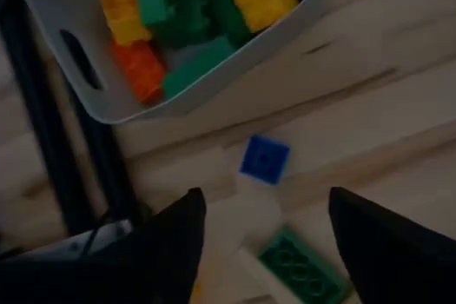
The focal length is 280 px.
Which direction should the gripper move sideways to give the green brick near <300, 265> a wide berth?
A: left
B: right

A

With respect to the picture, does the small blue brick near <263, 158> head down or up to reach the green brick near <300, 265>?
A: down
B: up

A

